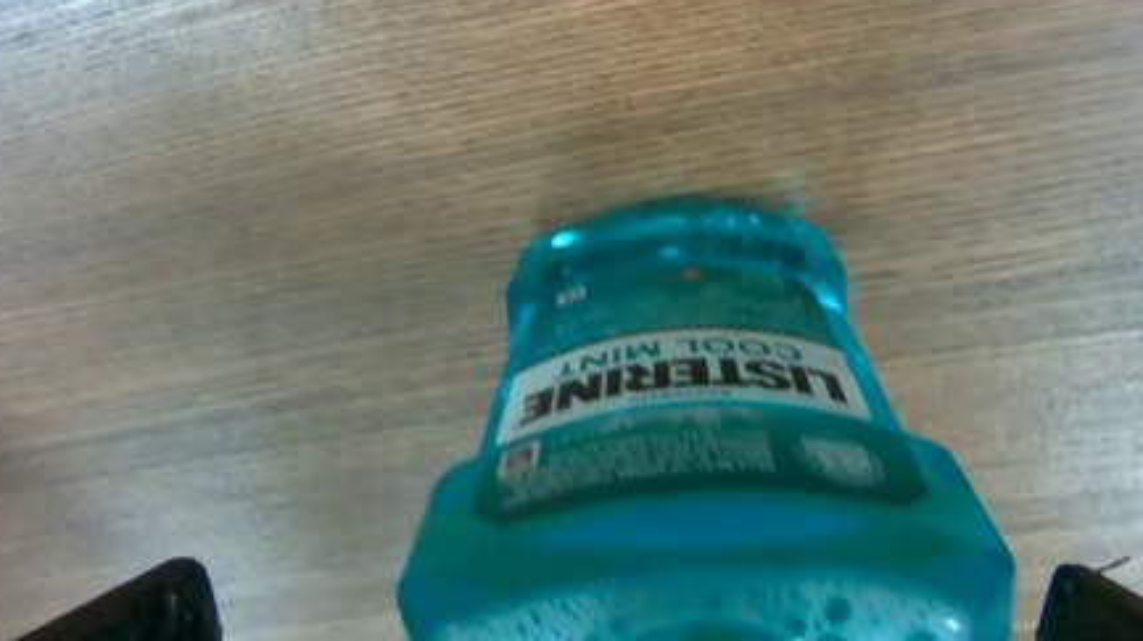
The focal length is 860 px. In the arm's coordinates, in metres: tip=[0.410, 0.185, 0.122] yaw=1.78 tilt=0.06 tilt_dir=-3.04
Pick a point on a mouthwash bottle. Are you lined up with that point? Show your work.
Mouthwash bottle: pixel (708, 579)
Going straight down, the gripper lands at: (626, 461)
Error right in the picture: about 0.010 m
Error up in the picture: about -0.008 m
Picture right, in the arm's axes = (cos(yaw), sin(yaw)) = (cos(1.78), sin(1.78)) = (-0.208, 0.978)
Picture up, in the arm's axes = (-sin(yaw), cos(yaw)) = (-0.978, -0.208)
Move = error right * picture right + error up * picture up = 0.010 * (-0.208, 0.978) + (-0.008) * (-0.978, -0.208) = (0.006, 0.011) m
Goal = tip + move = (0.410, 0.185) + (0.006, 0.011) = (0.416, 0.196) m
Distance to move = sqrt(0.006^2 + 0.011^2) = 0.013 m
Lined up (within 0.02 m)? 0.013 < 0.02, so yes
